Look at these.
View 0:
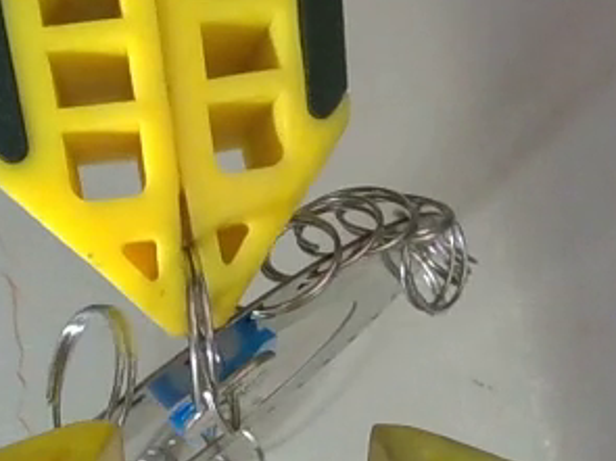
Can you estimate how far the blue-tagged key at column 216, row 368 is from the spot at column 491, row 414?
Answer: It comes to 7.6 inches.
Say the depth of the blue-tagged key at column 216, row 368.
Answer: Approximately 4.7 inches.
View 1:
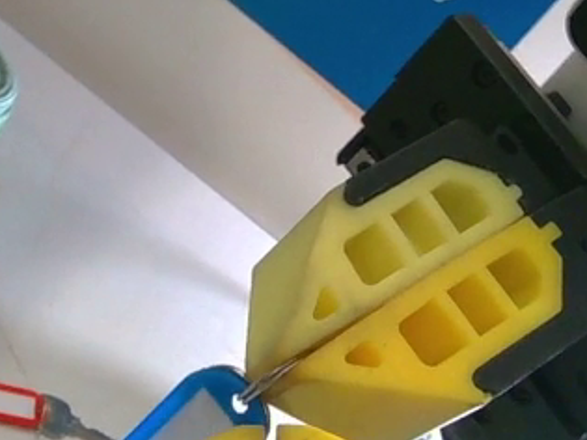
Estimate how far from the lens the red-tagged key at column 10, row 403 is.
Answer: The red-tagged key at column 10, row 403 sits about 14.6 inches away.
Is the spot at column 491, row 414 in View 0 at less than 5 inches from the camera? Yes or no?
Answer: no
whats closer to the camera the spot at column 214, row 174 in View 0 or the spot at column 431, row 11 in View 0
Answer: The nearer one is the spot at column 214, row 174 in View 0.
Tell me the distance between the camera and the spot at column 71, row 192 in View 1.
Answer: Approximately 21.0 inches.
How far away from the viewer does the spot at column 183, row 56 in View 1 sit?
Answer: 28.5 inches.
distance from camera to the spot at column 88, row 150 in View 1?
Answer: About 23.2 inches.
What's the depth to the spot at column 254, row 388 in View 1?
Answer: Depth: 5.2 inches.
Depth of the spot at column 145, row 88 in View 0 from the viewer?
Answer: It's roughly 4.2 inches from the lens.
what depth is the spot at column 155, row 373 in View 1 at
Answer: The spot at column 155, row 373 in View 1 sits about 18.0 inches away.
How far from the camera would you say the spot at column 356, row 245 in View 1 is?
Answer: About 5.7 inches.
